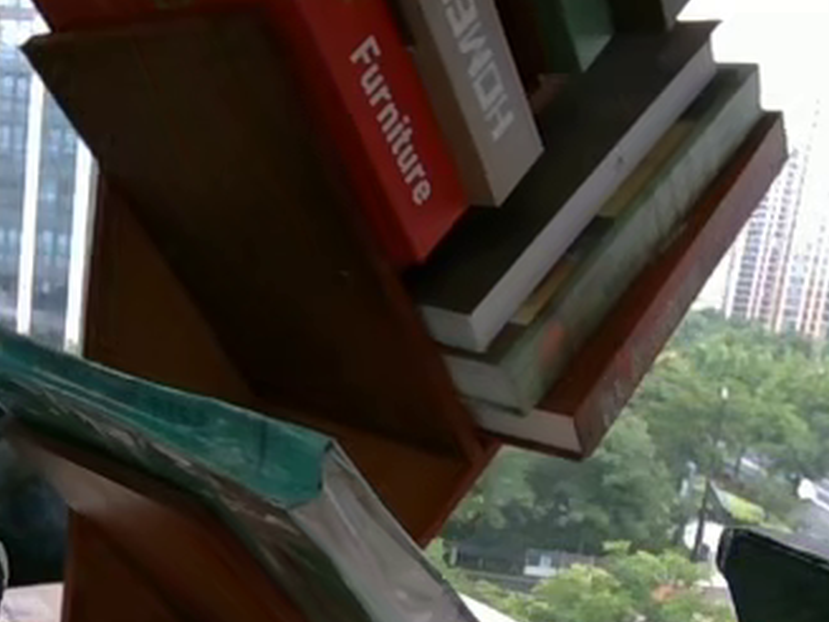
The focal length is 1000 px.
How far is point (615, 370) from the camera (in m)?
0.353
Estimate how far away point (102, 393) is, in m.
0.320
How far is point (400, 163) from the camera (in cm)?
31.9
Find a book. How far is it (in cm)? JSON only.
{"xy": [615, 109], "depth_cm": 36.3}
